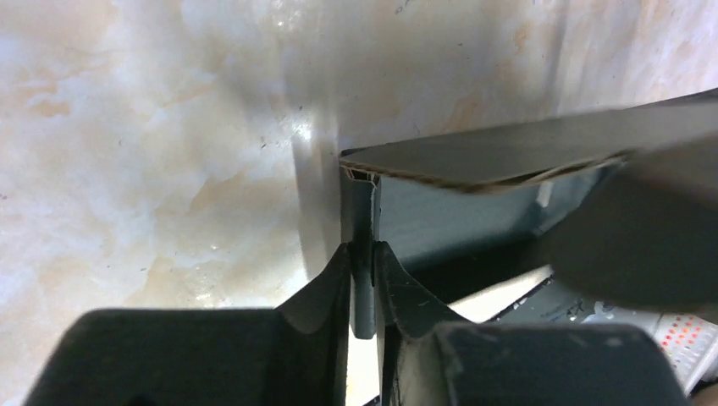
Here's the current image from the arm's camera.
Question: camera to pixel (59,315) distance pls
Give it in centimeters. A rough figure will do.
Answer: Its depth is about 11 cm.

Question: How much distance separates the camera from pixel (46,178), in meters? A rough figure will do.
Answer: I'd estimate 0.10 m.

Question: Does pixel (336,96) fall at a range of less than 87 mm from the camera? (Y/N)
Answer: N

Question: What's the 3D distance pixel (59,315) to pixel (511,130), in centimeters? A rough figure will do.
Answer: My estimate is 20 cm.

